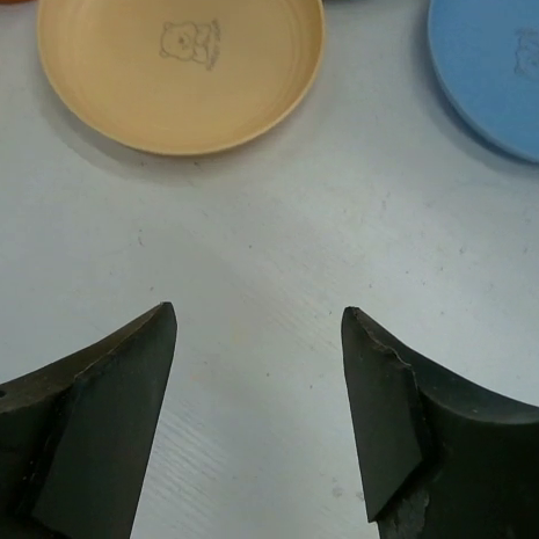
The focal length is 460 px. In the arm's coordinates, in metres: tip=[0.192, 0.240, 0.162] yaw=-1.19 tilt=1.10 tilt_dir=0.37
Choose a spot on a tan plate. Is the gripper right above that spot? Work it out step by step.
Tan plate: at (180, 58)
Spot straight below the gripper: (257, 342)
Offset right in the image ≈ -0.063 m
Offset up in the image ≈ 0.207 m
Image right, in the arm's axes = (cos(yaw), sin(yaw)) = (cos(-1.19), sin(-1.19)) = (0.372, -0.928)
Image up, in the arm's axes = (-sin(yaw), cos(yaw)) = (0.928, 0.372)
Move = offset right × image right + offset up × image up = -0.063 × (0.372, -0.928) + 0.207 × (0.928, 0.372) = (0.169, 0.135) m
Target = tip + move = (0.192, 0.240) + (0.169, 0.135) = (0.361, 0.375) m
Length of the move = √(0.169² + 0.135²) = 0.216 m
Lined up (within 0.02 m)? 0.216 ≥ 0.02, so no
